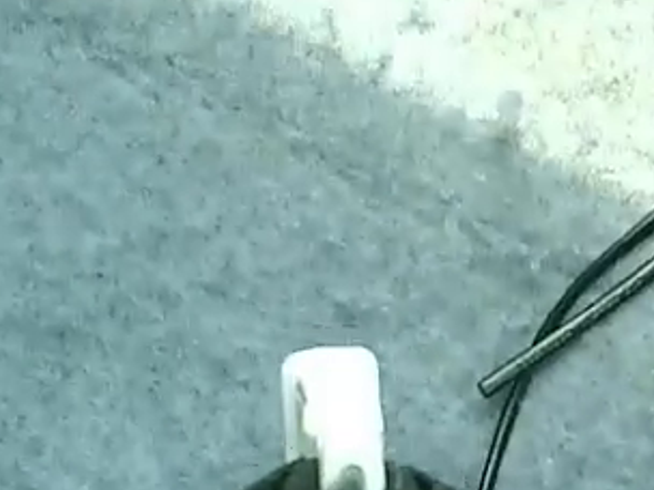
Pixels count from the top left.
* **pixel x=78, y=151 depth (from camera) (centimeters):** 30.7
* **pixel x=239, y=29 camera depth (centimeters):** 30.5
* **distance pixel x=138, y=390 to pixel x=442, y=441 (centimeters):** 9.1
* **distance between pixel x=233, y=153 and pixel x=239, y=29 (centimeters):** 3.9
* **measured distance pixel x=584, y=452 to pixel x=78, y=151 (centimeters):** 17.6
